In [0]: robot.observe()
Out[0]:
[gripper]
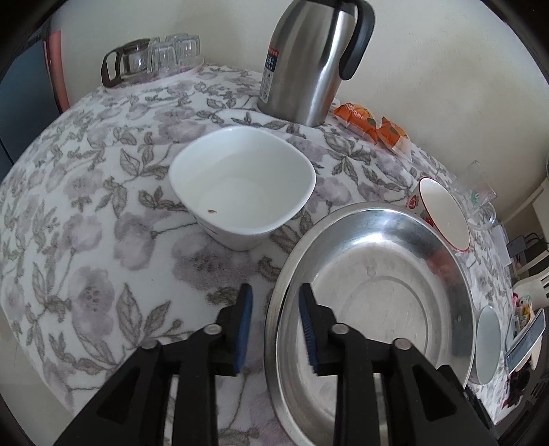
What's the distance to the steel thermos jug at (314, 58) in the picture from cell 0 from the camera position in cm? The steel thermos jug at (314, 58) in the picture from cell 0 sits about 20.7 cm away.
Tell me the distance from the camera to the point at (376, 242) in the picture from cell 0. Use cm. Approximately 18.3 cm.
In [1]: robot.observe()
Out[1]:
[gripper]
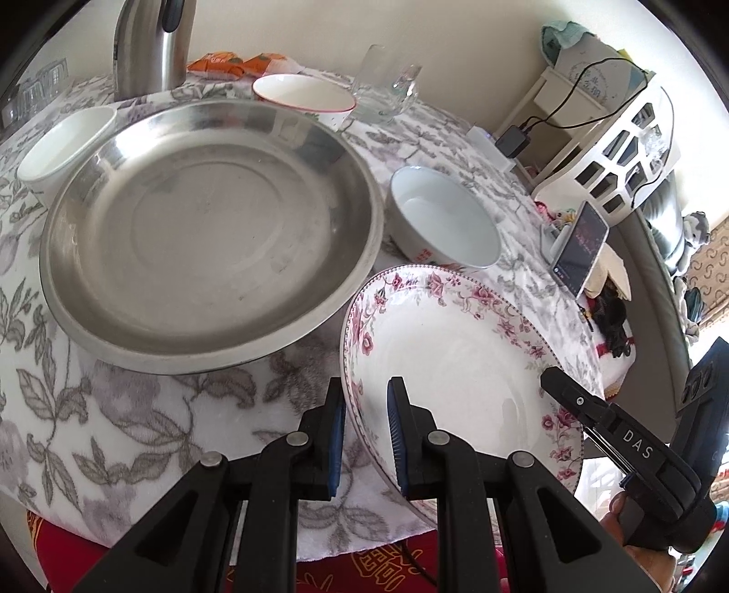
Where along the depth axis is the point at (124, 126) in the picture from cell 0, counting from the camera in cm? Roughly 24.1 cm.
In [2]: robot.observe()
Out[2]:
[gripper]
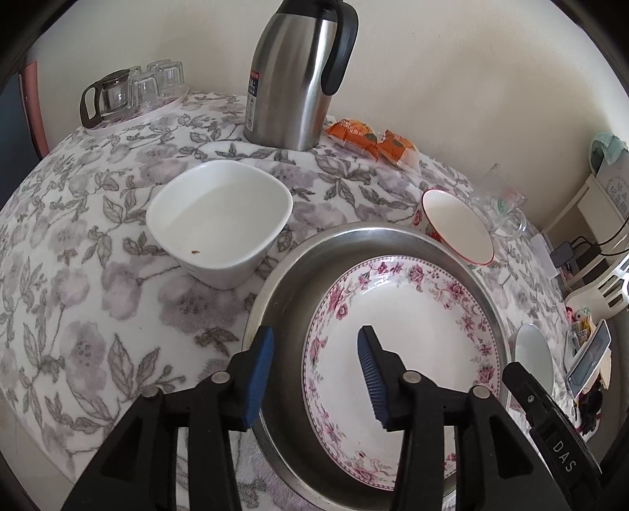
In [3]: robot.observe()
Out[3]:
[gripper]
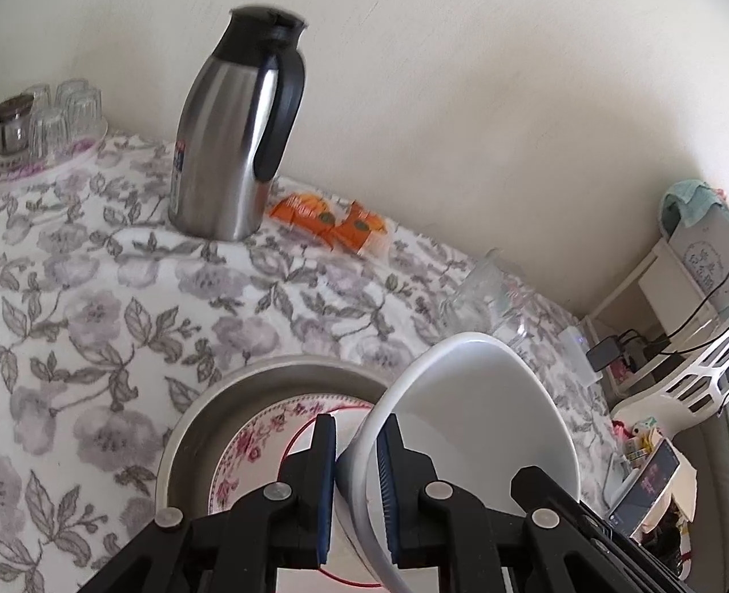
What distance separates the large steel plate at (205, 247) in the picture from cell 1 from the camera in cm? It's about 15.1 cm away.
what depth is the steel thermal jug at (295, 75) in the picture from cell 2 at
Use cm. Looks like 23.0 cm.
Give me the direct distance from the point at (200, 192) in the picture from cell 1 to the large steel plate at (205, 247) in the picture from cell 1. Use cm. Approximately 5.2 cm.
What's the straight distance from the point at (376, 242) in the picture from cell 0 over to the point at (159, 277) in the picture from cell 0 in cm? 20.1 cm or so.
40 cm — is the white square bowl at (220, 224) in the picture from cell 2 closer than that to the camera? yes
